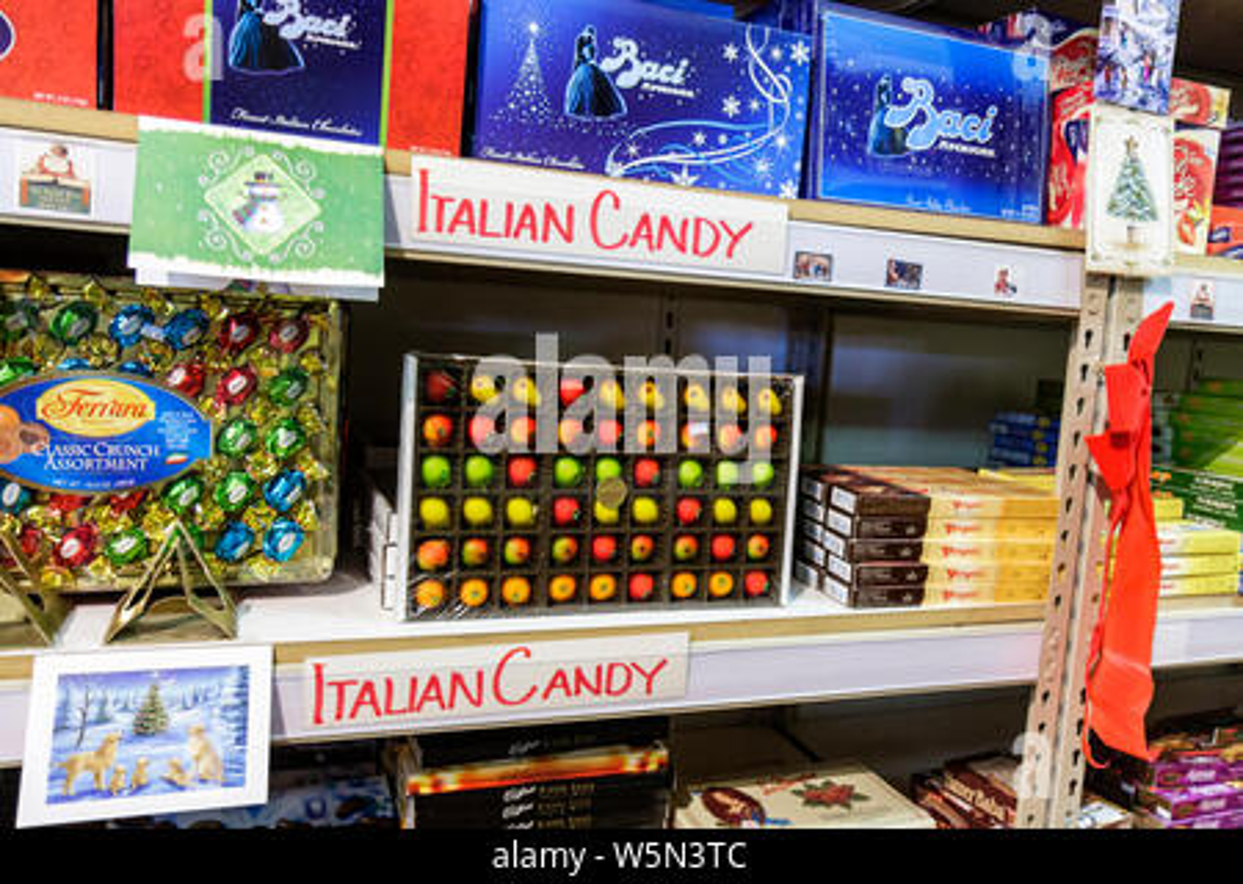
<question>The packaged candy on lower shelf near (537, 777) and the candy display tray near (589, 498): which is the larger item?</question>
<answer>The candy display tray is bigger in reality.</answer>
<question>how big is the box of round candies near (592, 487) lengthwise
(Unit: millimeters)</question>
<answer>300 mm, roughly.</answer>
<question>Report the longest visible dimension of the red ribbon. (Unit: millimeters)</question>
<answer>356 mm or so.</answer>
